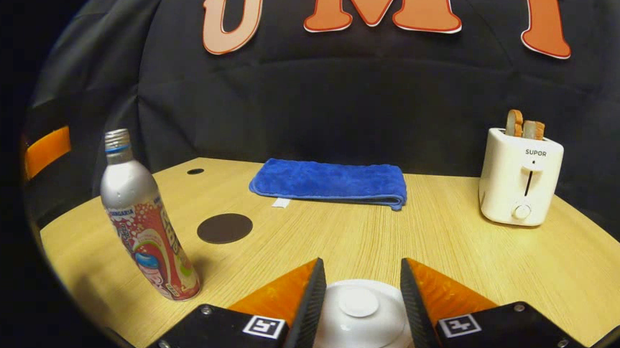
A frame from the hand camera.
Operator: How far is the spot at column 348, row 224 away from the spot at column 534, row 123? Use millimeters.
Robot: around 400mm
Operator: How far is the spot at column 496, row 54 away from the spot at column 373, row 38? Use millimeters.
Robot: around 285mm
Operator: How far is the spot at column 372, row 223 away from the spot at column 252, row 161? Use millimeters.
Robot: around 477mm
